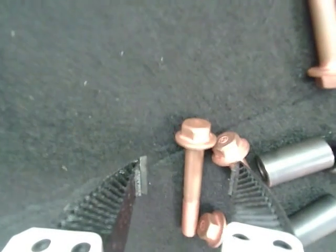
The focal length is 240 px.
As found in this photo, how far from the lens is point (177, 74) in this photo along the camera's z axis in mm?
106

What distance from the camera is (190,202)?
0.128 meters

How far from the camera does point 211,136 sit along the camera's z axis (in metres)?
0.112

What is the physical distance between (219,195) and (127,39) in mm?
98

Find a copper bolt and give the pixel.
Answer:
[194, 174]

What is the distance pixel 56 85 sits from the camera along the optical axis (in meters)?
0.110

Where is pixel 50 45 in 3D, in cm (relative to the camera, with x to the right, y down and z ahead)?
(-4.8, -3.3, 10.2)

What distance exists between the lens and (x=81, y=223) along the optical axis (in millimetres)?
83

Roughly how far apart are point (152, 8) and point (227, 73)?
0.138 ft

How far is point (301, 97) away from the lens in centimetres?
11.3

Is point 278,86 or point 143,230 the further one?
point 143,230

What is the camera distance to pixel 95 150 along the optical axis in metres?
0.127

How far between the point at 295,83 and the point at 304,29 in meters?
0.023

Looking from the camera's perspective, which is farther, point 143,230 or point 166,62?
point 143,230

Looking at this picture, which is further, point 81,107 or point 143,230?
point 143,230

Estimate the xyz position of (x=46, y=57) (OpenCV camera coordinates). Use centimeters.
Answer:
(-5.1, -2.9, 10.5)

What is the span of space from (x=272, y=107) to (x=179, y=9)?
6.3cm

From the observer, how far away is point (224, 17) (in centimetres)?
9.7
